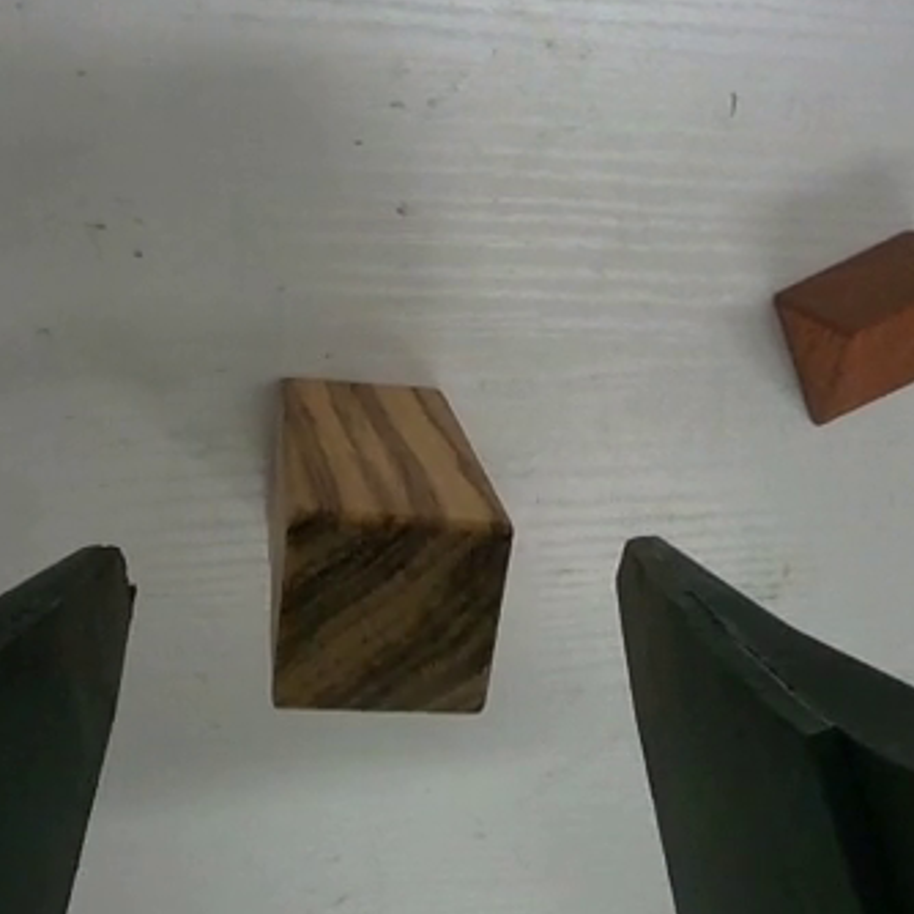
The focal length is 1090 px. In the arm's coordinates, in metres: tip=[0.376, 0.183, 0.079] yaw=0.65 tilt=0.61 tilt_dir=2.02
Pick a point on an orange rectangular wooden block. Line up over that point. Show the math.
Orange rectangular wooden block: at (389, 524)
Spot straight below the gripper: (372, 563)
Gap right in the image ≈ 0.002 m
Gap up in the image ≈ 0.009 m
Image right, in the arm's axes = (cos(yaw), sin(yaw)) = (cos(0.65), sin(0.65)) = (0.796, 0.605)
Image up, in the arm's axes = (-sin(yaw), cos(yaw)) = (-0.605, 0.796)
Move = gap right × image right + gap up × image up = 0.002 × (0.796, 0.605) + 0.009 × (-0.605, 0.796) = (-0.004, 0.008) m
New position = tip + move = (0.376, 0.183) + (-0.004, 0.008) = (0.372, 0.191) m
Distance to move = √((-0.004)² + 0.008²) = 0.009 m
Lined up to begin with (within 0.02 m)? 0.009 < 0.02, so yes
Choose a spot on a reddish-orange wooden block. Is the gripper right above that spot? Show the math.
Reddish-orange wooden block: at (877, 321)
Spot straight below the gripper: (372, 563)
Gap right in the image ≈ 0.086 m
Gap up in the image ≈ 0.025 m
Image right, in the arm's axes = (cos(yaw), sin(yaw)) = (cos(0.65), sin(0.65)) = (0.796, 0.605)
Image up, in the arm's axes = (-sin(yaw), cos(yaw)) = (-0.605, 0.796)
Move = gap right × image right + gap up × image up = 0.086 × (0.796, 0.605) + 0.025 × (-0.605, 0.796) = (0.053, 0.072) m
New position = tip + move = (0.376, 0.183) + (0.053, 0.072) = (0.429, 0.255) m
Distance to move = √(0.053² + 0.072²) = 0.089 m
Lined up (within 0.02 m)? 0.089 ≥ 0.02, so no
